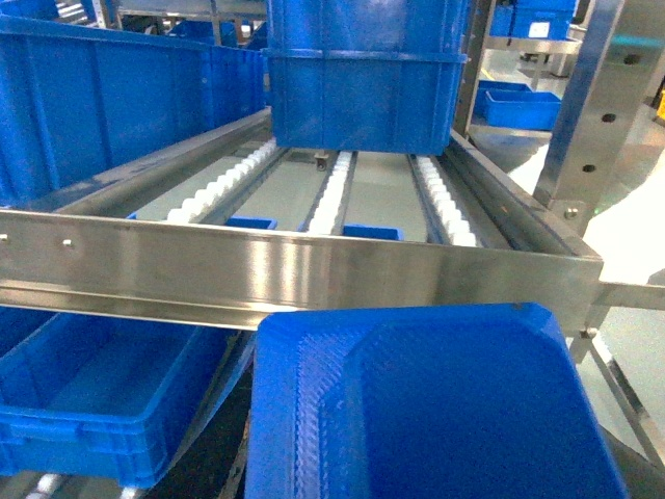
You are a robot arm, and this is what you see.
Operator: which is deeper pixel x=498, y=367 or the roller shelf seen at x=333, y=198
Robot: the roller shelf seen at x=333, y=198
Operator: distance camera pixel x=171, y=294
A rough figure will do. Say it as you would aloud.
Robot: thirty-seven centimetres
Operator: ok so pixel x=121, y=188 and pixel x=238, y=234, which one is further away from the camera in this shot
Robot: pixel x=121, y=188
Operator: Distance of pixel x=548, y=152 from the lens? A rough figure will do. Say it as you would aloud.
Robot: forty-five centimetres
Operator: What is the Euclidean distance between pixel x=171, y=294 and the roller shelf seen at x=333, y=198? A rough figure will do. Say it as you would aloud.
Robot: twenty-four centimetres
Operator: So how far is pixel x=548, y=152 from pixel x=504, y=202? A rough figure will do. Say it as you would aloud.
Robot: eight centimetres
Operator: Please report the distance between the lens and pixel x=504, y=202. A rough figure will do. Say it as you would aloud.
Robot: fifty centimetres
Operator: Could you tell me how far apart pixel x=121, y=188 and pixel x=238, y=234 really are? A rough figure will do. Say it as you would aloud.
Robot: twenty centimetres
